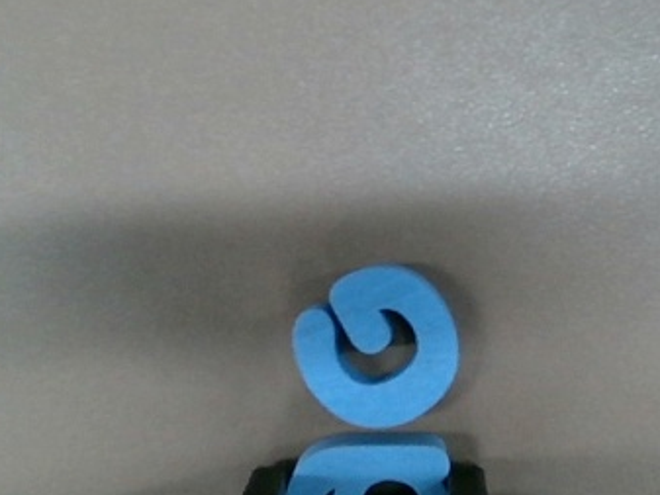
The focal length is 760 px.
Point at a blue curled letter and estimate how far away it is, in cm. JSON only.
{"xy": [367, 294], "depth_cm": 14.7}
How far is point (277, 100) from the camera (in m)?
0.150
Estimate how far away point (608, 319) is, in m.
0.152
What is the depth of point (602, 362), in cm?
15.3
